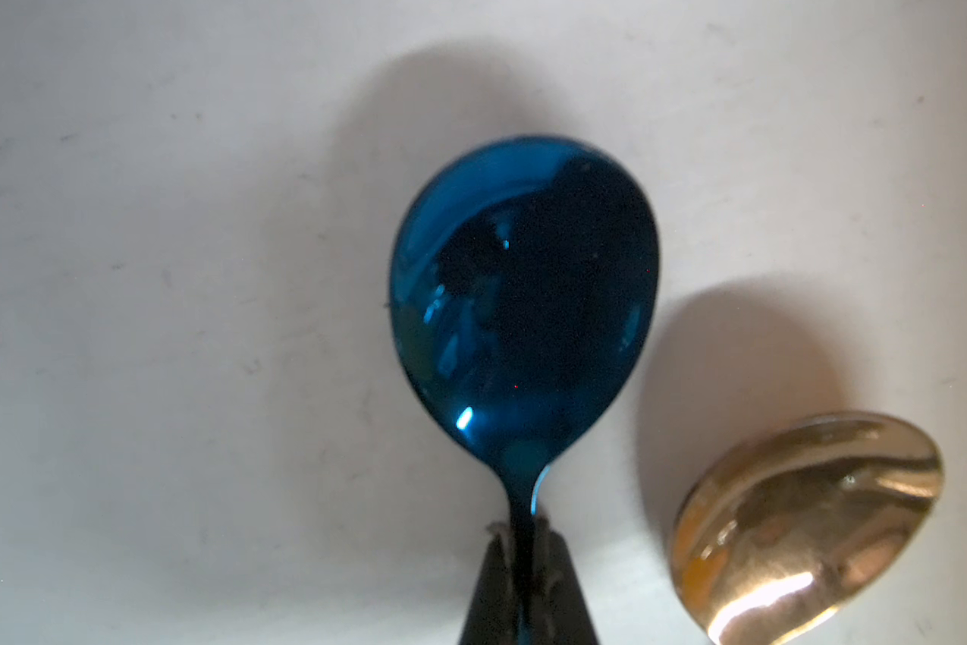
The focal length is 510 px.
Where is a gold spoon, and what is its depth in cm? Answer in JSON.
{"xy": [811, 531], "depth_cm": 7.4}
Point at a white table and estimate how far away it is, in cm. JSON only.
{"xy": [111, 137], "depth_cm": 8.0}
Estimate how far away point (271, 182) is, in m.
0.08
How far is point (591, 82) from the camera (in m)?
0.08
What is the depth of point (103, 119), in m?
0.08
